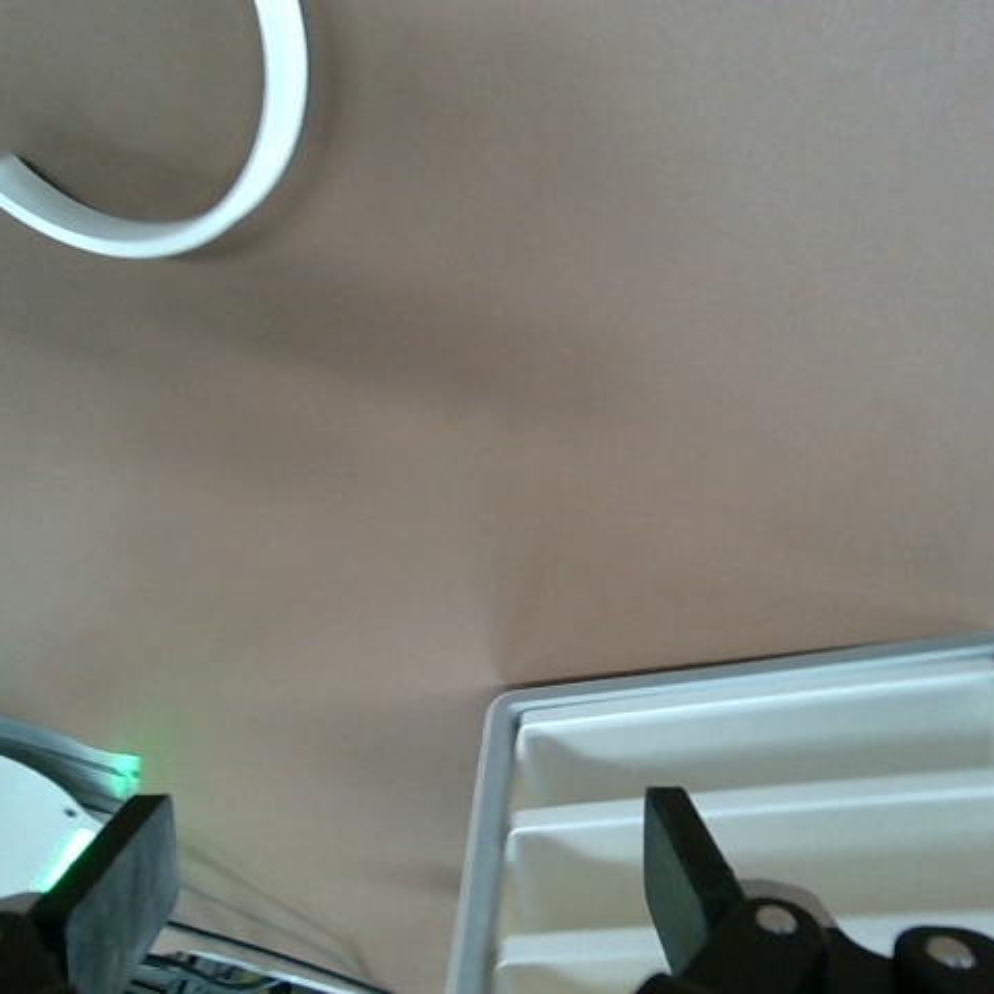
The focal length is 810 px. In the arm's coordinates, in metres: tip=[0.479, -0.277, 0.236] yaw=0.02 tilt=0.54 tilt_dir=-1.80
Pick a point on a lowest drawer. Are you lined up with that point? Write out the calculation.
Lowest drawer: at (767, 732)
Going straight down, the gripper lands at: (516, 340)
Gap right in the picture ≈ 0.144 m
Gap up in the picture ≈ -0.206 m
Picture right, in the arm's axes = (cos(yaw), sin(yaw)) = (cos(0.02), sin(0.02)) = (1.000, 0.020)
Picture up, in the arm's axes = (-sin(yaw), cos(yaw)) = (-0.020, 1.000)
Move = gap right × picture right + gap up × picture up = 0.144 × (1.000, 0.020) + (-0.206) × (-0.020, 1.000) = (0.148, -0.203) m
Target = tip + move = (0.479, -0.277) + (0.148, -0.203) = (0.627, -0.480) m
Distance to move = √(0.148² + (-0.203)²) = 0.251 m
Lined up (within 0.02 m)? 0.251 ≥ 0.02, so no
